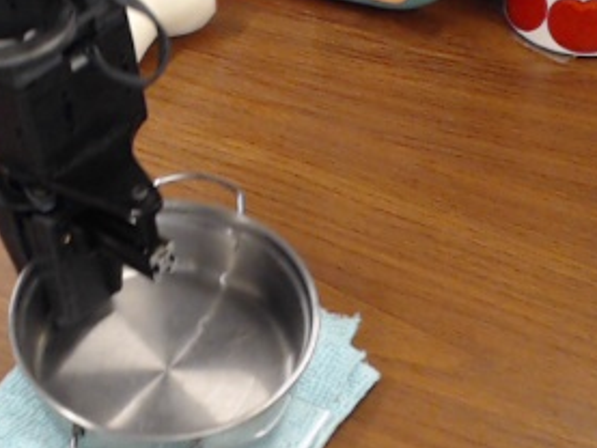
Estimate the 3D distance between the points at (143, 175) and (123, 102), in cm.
3.3
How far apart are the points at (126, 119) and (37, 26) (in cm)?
5.3
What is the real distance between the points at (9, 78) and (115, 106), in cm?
4.3
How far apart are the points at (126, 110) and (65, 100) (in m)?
0.026
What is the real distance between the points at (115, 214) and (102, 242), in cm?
1.0
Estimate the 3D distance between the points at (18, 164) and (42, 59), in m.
0.039
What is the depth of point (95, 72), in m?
0.399
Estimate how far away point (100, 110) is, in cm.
40.6
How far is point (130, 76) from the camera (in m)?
0.410
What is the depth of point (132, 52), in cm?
40.7
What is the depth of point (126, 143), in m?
0.407
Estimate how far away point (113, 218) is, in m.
0.409
